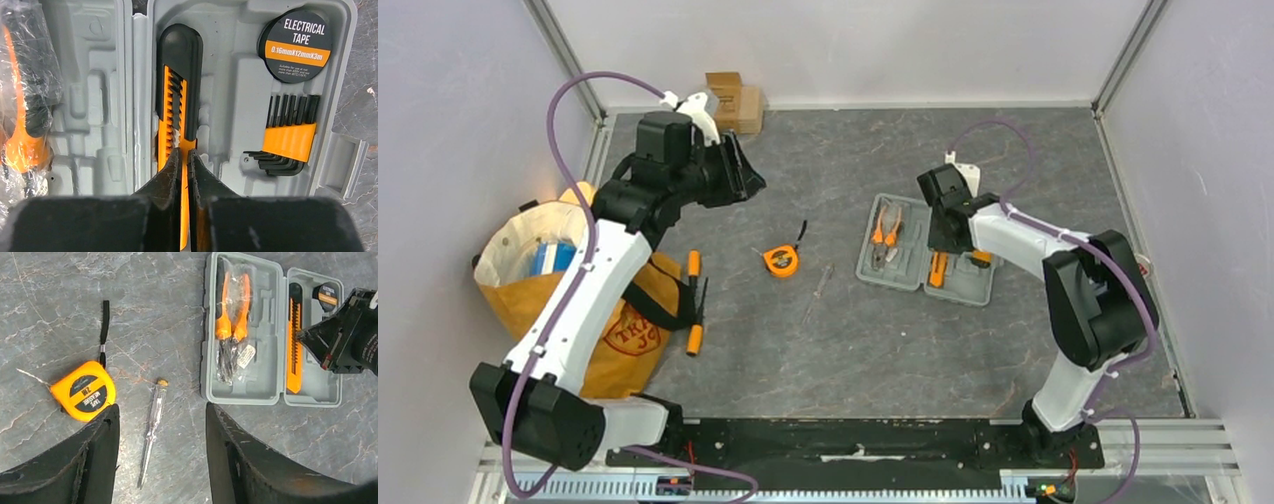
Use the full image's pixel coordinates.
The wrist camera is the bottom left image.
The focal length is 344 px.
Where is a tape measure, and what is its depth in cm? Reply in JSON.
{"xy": [84, 390], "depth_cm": 36.5}
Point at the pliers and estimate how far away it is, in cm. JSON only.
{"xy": [241, 326], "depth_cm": 45.1}
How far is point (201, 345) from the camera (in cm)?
45.4
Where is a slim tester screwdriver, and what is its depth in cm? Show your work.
Location: (151, 432)
Edges: (141, 488), (162, 378)
Apparent span = √((162 - 141)² + (488 - 378)²) = 112 px
True span ≈ 13.4 cm
Distance = focal length · true span / apparent span = 344 · 13.4 / 112 = 41.2 cm
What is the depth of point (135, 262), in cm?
41.7
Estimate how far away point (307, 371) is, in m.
0.528
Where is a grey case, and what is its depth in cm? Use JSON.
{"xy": [279, 331], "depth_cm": 48.5}
